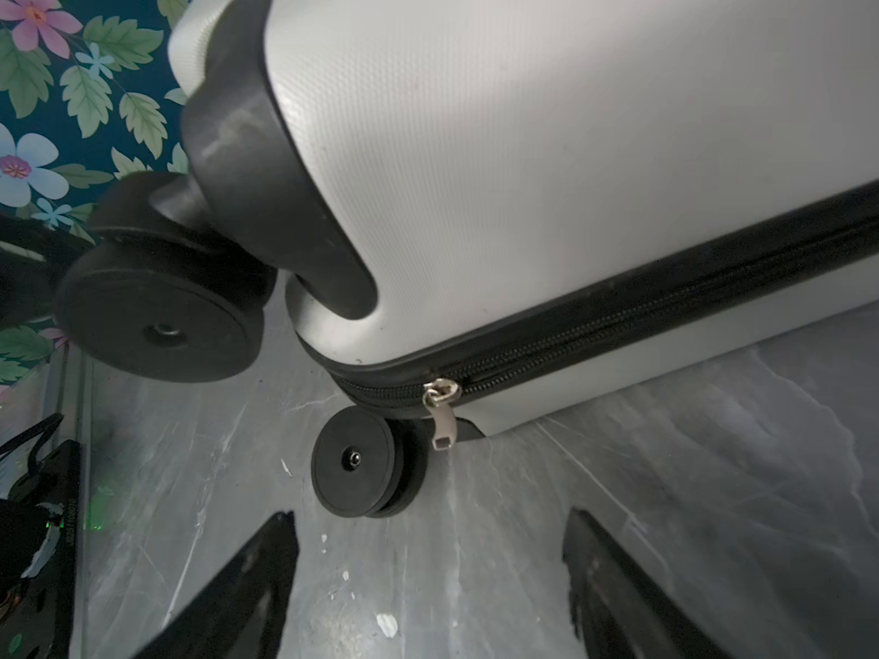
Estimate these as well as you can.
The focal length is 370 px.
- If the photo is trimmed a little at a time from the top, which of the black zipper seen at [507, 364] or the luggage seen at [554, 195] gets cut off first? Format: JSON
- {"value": "the luggage"}
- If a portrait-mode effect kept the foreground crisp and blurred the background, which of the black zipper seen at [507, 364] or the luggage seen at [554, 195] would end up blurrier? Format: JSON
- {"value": "the black zipper"}
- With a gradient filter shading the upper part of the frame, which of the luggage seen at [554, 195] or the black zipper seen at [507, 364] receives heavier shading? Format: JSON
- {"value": "the luggage"}
